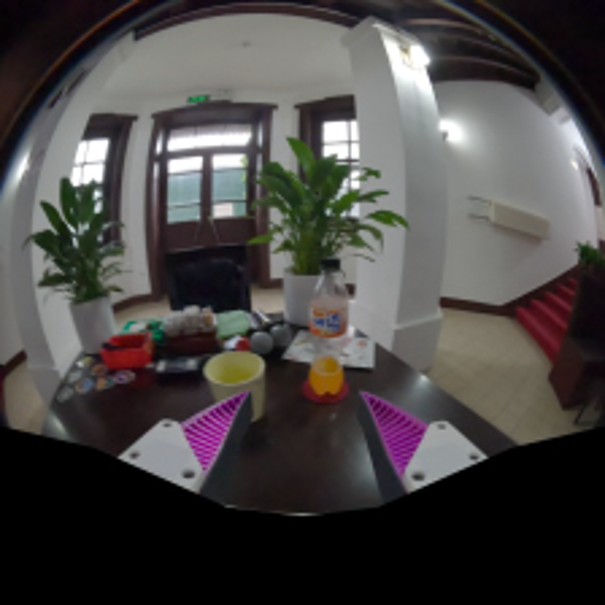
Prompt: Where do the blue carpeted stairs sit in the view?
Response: The stairs are on the right side, but their carpet is red, not blue.

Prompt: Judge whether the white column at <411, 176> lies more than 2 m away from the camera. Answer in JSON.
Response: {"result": false}

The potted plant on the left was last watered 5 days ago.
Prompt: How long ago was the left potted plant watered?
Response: 5 days ago

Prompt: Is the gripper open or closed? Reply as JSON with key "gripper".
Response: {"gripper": "open"}

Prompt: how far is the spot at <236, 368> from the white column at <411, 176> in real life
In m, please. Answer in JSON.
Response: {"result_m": 1.38}

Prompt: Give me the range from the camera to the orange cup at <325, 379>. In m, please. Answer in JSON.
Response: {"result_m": 0.44}

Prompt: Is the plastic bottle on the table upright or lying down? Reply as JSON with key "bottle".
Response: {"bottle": "upright"}

